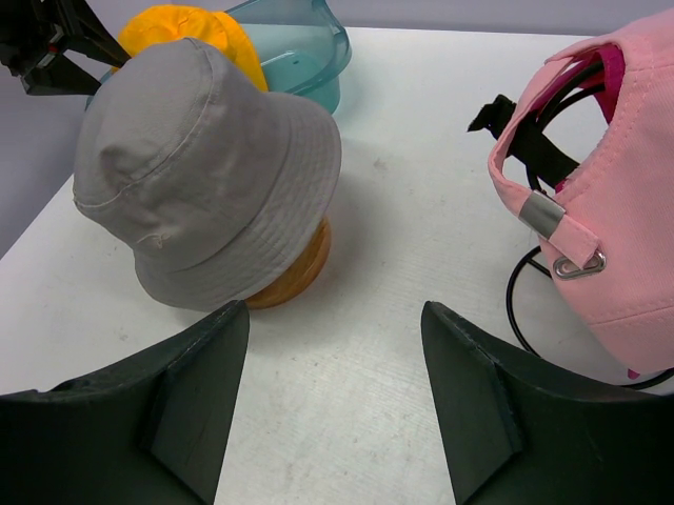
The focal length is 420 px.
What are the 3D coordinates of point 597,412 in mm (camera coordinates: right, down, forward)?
(30, 18, 47)

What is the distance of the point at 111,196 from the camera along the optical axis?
0.288 meters

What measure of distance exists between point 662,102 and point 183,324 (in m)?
0.440

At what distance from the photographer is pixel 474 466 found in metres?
0.090

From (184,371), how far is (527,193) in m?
0.185

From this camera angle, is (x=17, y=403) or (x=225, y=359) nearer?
(x=17, y=403)

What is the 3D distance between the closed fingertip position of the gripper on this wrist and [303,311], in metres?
0.282

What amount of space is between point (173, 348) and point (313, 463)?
0.988 ft

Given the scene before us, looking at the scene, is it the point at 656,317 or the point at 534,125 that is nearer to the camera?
the point at 656,317

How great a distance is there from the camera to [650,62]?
0.169 metres

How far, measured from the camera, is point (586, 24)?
1.693 ft

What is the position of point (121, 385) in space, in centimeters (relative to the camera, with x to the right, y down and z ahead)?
(-3.8, 2.4, 7.2)

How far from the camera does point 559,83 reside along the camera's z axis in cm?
22.2

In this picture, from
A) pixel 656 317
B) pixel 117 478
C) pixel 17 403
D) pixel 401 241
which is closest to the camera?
pixel 17 403

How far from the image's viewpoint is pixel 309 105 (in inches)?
15.10

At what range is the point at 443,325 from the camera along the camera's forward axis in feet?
0.375

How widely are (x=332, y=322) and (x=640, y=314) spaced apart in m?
0.274

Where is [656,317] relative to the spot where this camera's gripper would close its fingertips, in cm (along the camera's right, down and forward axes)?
(14.1, 1.0, 2.7)

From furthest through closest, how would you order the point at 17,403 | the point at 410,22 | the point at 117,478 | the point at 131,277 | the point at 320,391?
the point at 410,22, the point at 131,277, the point at 320,391, the point at 117,478, the point at 17,403

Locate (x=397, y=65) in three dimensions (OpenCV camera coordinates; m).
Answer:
(0.089, -0.262, 0.583)

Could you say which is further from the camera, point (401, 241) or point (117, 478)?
point (401, 241)

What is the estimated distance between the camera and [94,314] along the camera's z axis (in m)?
0.498

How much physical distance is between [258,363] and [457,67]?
451mm

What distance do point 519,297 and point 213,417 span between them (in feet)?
1.102

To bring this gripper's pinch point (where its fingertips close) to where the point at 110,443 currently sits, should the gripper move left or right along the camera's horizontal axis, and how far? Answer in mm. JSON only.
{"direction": "left", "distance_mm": 30}

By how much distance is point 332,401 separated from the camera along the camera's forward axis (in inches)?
14.70

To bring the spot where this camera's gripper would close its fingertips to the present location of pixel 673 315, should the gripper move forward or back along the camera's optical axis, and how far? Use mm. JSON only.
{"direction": "forward", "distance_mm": 23}
